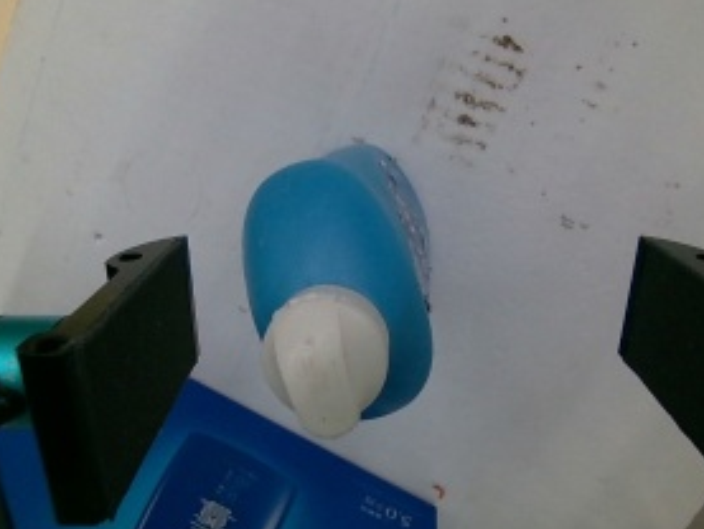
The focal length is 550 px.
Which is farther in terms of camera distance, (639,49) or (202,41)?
(202,41)

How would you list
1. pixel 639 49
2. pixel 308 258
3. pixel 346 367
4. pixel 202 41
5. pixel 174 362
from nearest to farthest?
pixel 174 362 → pixel 346 367 → pixel 308 258 → pixel 639 49 → pixel 202 41

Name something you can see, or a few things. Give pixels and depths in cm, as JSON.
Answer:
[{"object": "bottle", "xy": [339, 293], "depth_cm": 14.4}]

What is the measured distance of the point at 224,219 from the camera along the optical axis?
0.335m

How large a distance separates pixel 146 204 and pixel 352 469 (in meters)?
0.210

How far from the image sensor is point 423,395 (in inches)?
13.62

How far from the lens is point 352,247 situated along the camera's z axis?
15.8 cm

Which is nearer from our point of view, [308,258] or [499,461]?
[308,258]

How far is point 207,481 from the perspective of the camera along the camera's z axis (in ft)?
0.977

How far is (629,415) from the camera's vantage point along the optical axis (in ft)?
1.092

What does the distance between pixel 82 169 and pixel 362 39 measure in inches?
7.35

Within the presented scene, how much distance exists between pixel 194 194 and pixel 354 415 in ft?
0.773

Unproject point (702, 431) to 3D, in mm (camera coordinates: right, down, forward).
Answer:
(55, 26, 85)

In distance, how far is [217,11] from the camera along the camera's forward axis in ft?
1.007

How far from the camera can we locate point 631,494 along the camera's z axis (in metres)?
0.345

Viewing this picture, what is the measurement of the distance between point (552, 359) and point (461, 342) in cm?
5.6

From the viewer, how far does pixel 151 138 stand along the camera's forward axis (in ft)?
1.079

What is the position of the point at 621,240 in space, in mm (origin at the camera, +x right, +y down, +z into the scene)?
(153, -14, 309)
